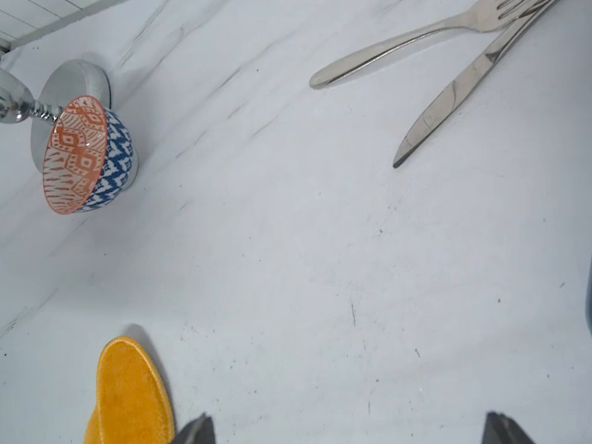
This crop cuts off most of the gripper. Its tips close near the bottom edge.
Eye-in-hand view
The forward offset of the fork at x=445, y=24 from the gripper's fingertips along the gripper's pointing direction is 0.253 m.
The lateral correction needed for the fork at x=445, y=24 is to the right.
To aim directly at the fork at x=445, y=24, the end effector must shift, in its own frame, up.
